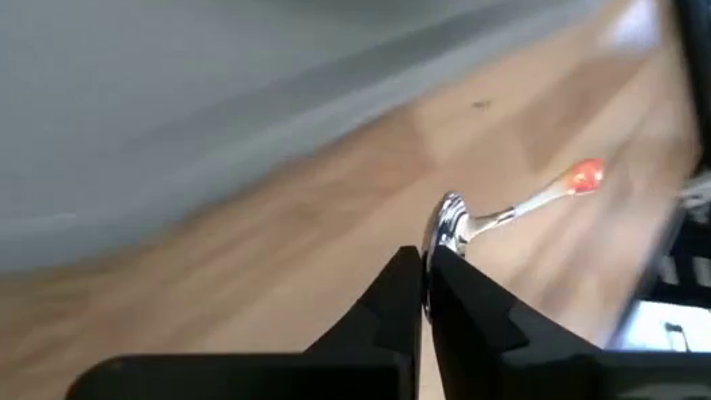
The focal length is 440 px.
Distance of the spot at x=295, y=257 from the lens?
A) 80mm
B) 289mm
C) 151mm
C

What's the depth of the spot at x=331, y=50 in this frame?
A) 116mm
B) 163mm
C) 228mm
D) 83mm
B

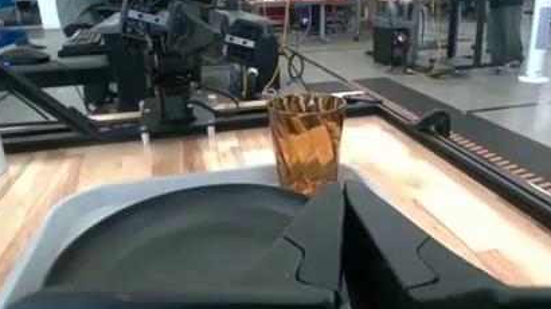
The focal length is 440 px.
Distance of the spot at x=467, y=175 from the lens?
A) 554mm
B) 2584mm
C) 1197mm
A

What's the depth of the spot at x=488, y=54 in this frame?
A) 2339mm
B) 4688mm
B

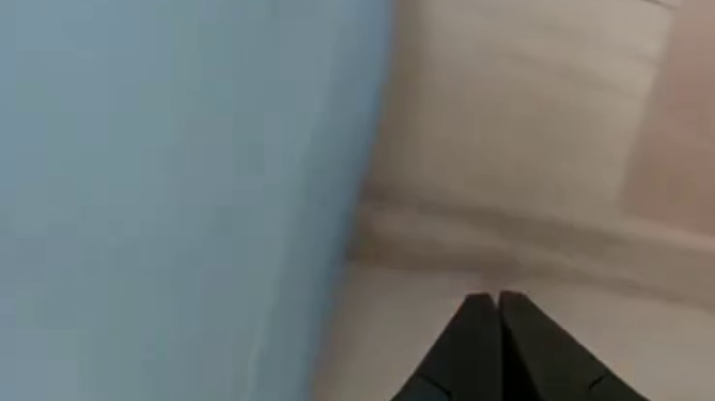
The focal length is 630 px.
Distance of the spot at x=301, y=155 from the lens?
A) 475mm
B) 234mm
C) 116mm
C

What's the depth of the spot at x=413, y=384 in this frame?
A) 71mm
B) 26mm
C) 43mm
A

